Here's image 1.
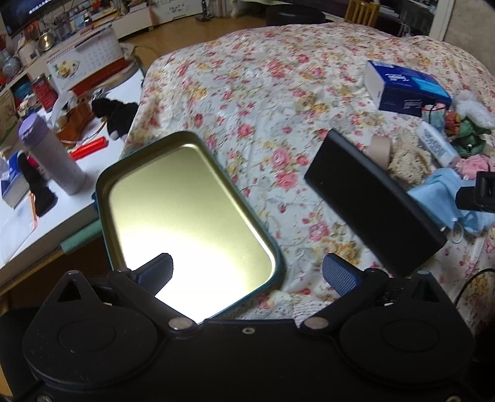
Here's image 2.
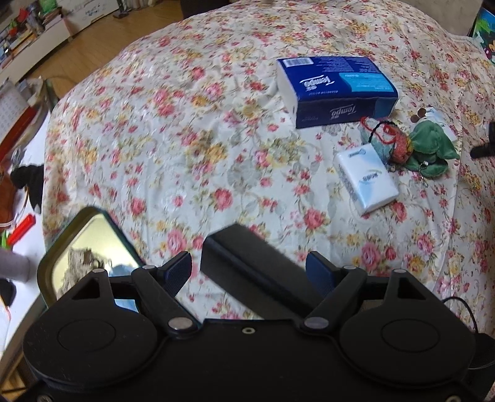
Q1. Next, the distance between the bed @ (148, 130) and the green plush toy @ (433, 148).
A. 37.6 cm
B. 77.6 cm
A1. A.

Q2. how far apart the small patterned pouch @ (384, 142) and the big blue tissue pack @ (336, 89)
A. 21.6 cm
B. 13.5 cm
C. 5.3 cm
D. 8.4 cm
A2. D.

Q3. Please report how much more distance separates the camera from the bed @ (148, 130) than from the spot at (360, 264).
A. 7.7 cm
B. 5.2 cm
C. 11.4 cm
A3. A.

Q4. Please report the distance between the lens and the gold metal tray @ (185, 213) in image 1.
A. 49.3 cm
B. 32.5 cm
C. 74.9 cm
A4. B.

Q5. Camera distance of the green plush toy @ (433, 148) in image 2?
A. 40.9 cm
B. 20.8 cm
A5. B.

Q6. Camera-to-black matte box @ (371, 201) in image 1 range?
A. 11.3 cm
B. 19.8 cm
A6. B.

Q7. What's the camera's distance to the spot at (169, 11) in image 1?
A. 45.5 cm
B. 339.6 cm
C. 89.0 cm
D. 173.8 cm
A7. D.

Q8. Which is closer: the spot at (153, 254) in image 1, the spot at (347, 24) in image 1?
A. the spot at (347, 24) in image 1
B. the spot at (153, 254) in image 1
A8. B.

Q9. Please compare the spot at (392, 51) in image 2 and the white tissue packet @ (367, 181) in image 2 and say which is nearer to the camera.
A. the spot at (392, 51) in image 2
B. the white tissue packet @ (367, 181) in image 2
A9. B.

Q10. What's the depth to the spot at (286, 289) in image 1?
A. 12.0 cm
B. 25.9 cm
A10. B.

